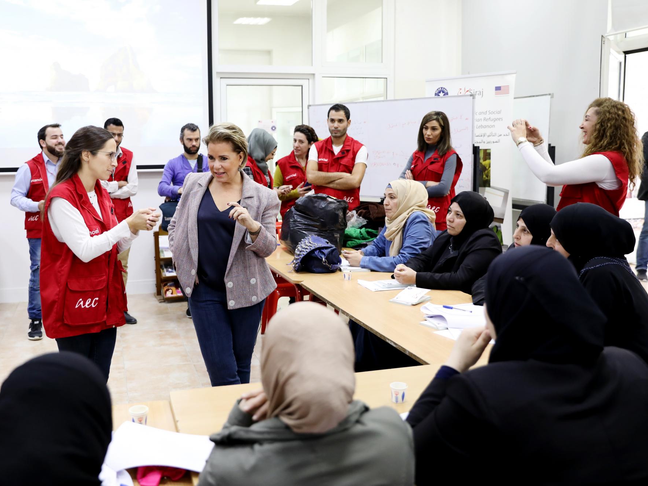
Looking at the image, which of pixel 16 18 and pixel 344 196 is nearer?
pixel 344 196

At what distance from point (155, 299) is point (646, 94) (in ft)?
18.7

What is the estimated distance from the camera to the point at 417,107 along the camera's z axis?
6026 mm

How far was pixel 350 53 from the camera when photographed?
7095mm

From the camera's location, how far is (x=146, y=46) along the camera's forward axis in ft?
20.1

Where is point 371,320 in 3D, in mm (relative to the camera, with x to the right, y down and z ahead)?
(214, 348, 2711)

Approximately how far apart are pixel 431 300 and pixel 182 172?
3.09m

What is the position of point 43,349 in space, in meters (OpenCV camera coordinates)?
(-2.09, 0.80, 4.42)

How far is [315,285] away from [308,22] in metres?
4.44

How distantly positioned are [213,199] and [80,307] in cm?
70

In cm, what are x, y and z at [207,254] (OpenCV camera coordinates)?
(-50, 5, 254)

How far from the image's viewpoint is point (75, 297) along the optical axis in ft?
7.70

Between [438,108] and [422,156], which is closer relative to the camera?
[422,156]

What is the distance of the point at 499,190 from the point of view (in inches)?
261

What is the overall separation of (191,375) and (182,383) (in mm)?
146

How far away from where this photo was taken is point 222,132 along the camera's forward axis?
2.52m

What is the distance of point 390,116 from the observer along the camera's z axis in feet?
20.3

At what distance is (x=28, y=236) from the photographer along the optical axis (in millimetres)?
4869

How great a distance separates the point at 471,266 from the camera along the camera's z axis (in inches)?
125

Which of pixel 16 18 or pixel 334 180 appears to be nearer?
pixel 334 180

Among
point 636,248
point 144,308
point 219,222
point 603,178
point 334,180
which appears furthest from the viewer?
point 636,248

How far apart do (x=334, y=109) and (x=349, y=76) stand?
2380 mm

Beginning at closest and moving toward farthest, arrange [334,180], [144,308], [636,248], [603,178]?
[603,178], [334,180], [144,308], [636,248]
